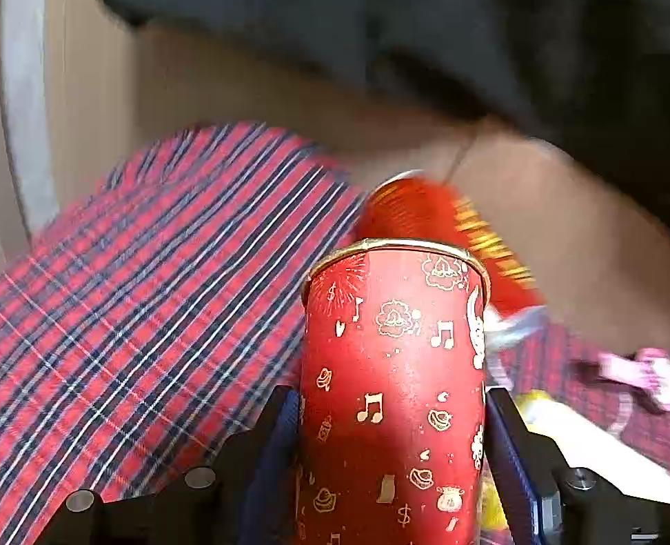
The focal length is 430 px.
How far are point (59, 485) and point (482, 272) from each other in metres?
0.17

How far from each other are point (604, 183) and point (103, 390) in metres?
0.27

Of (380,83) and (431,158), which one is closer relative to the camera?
(380,83)

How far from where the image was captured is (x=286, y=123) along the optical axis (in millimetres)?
283

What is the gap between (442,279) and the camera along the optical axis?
104 mm

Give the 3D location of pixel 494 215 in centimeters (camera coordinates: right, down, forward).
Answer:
(9.7, -3.5, 24.6)

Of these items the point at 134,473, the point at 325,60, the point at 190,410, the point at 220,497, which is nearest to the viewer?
the point at 220,497

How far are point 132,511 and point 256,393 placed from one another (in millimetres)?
106

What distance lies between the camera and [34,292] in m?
0.17

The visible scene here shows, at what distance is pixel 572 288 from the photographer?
24.3cm

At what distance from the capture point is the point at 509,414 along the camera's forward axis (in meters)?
0.10

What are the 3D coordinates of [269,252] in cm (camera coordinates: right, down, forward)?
(-3.5, -1.0, 22.5)

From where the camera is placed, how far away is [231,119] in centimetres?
30.3

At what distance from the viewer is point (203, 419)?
0.535ft

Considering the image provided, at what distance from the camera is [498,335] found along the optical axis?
6.88 inches

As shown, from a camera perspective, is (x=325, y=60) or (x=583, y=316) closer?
(x=325, y=60)

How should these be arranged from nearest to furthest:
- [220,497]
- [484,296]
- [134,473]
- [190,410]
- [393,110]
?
[220,497] → [484,296] → [134,473] → [190,410] → [393,110]

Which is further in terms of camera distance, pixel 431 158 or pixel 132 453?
pixel 431 158

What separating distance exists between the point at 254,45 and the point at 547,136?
170 mm

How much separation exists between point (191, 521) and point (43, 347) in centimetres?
14.5

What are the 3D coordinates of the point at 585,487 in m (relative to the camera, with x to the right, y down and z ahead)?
(0.048, 0.043, 0.065)

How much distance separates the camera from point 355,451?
0.294 feet

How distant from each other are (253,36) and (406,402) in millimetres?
206
